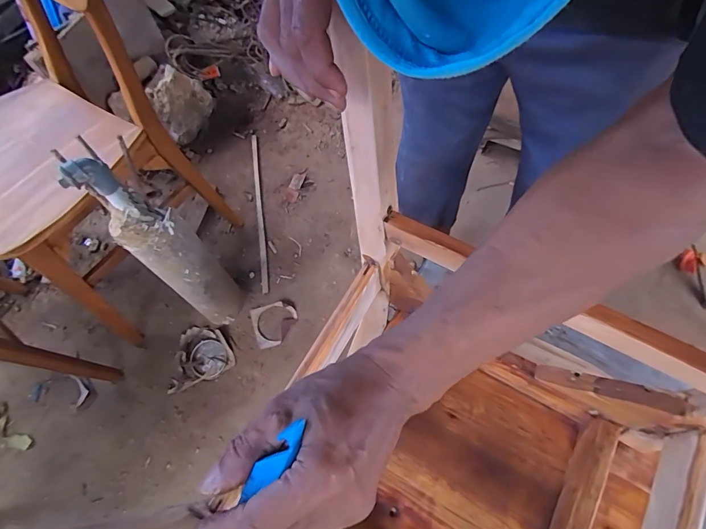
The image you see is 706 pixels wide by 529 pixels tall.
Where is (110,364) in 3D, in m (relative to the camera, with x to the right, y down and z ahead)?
(-0.664, 0.275, 1.078)

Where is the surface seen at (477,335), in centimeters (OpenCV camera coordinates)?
(7.7, 4.4, 24.5)

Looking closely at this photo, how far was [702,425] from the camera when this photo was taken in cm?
37.3

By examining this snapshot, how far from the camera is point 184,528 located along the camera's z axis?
0.331 m

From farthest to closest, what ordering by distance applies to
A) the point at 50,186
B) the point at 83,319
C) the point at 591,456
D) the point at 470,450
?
1. the point at 83,319
2. the point at 50,186
3. the point at 470,450
4. the point at 591,456

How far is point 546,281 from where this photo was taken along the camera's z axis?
0.785 feet

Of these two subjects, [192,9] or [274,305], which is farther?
[192,9]

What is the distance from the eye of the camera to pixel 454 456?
0.487 meters

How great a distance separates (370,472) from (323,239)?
0.996 metres

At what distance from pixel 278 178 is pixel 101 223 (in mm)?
591

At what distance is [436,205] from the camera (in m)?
0.752

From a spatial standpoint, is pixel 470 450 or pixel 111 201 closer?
pixel 470 450

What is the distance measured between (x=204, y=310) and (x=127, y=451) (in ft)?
1.290

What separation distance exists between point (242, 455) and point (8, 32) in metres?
1.718

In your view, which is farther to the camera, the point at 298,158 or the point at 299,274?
the point at 298,158

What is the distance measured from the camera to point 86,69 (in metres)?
1.133

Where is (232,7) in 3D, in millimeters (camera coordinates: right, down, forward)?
(-475, -1013, 1554)

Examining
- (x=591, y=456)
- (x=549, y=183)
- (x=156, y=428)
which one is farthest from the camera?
(x=156, y=428)

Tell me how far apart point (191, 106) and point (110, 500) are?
1.154m

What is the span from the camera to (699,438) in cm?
37.5

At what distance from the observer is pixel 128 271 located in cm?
120.2

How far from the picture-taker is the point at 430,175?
68.5cm

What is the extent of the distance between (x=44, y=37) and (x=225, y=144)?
61.1cm
